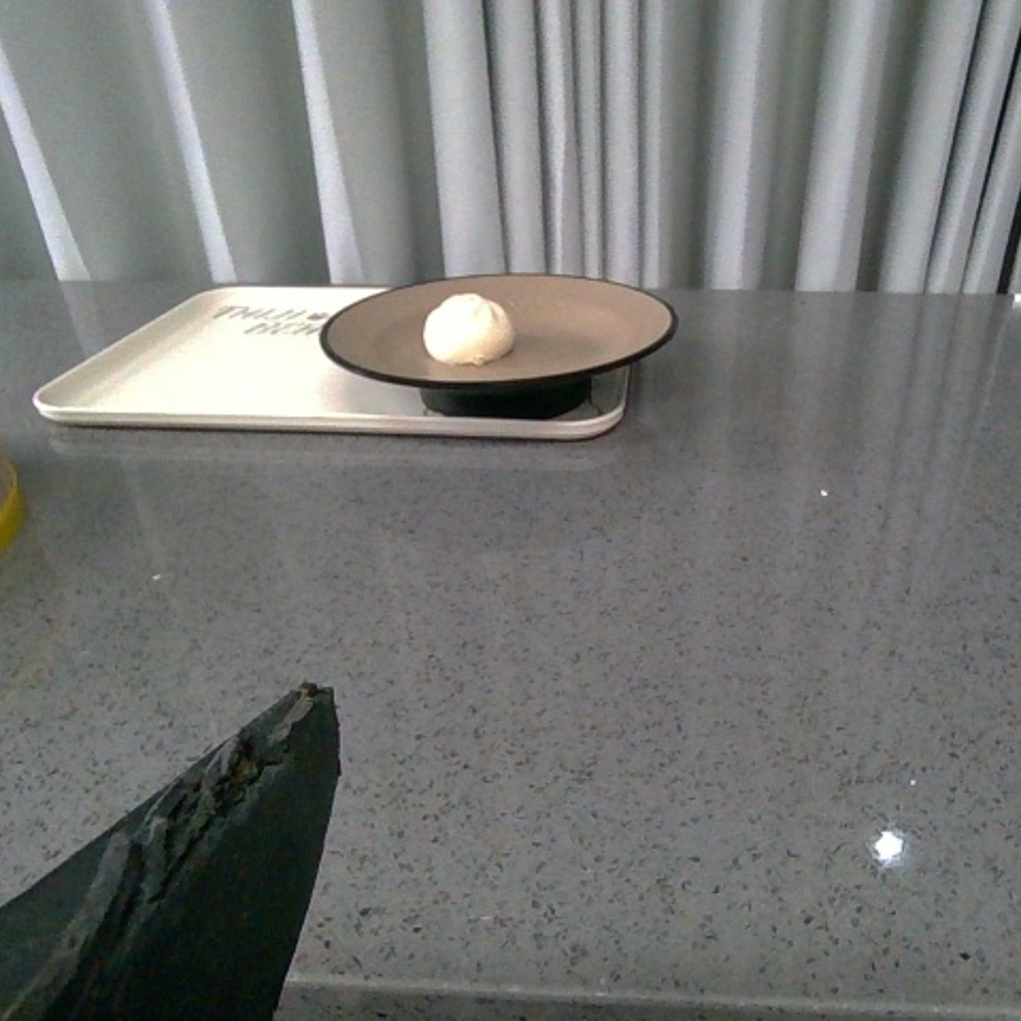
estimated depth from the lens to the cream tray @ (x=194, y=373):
60.1 centimeters.
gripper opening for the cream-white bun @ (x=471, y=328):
5.7 centimeters.
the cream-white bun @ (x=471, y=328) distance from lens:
53.2 centimeters.
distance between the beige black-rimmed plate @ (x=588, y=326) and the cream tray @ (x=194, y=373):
28.3 centimeters.
